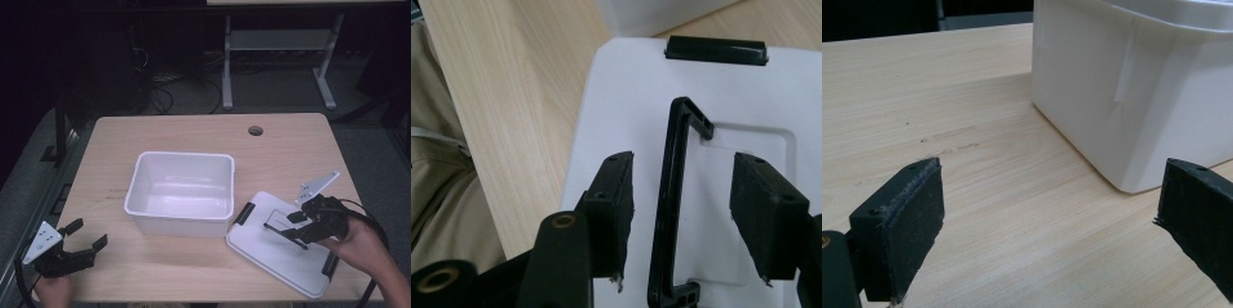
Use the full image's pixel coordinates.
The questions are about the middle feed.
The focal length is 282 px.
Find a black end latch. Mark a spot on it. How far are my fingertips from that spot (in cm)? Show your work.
Where the fingertips would meet: at (677, 169), depth ≈ 11.2 cm
Black end latch: at (716, 49), depth ≈ 19.0 cm
Forward = object depth - fingertip depth = 19.0 - 11.2 = 7.8 cm
Right of the fingertips ≈ 3.3 cm
Down from the fingertips ≈ -7.6 cm
Total distance = sqrt(forward^2 + right^2 + down^2) = sqrt(7.8^2 + 3.3^2 + (-7.6)^2) = 11.4 cm
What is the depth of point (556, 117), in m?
0.219
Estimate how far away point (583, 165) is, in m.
0.178
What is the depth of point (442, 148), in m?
0.326
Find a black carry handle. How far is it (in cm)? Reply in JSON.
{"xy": [674, 191], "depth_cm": 13.4}
